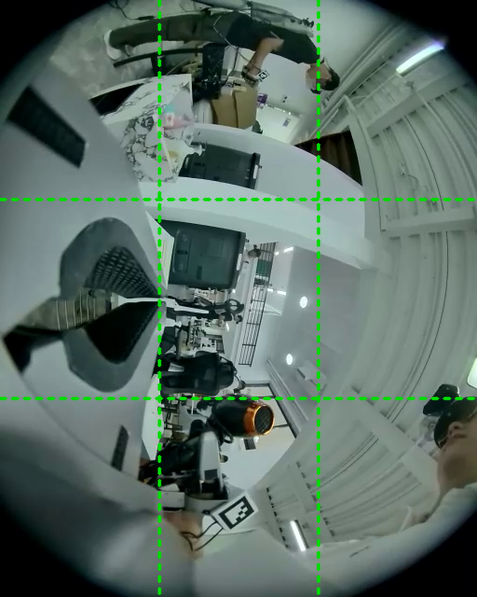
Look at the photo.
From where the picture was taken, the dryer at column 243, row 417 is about 0.193 m away.
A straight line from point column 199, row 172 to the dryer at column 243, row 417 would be 1.453 m long.
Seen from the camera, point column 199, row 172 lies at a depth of 0.896 m.
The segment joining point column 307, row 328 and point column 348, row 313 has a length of 2.000 m.
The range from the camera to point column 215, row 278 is 1.162 m.
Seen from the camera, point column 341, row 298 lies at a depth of 4.134 m.
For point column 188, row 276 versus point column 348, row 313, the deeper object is point column 348, row 313.
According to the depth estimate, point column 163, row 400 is 1.167 m from the camera.
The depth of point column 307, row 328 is 5.561 m.
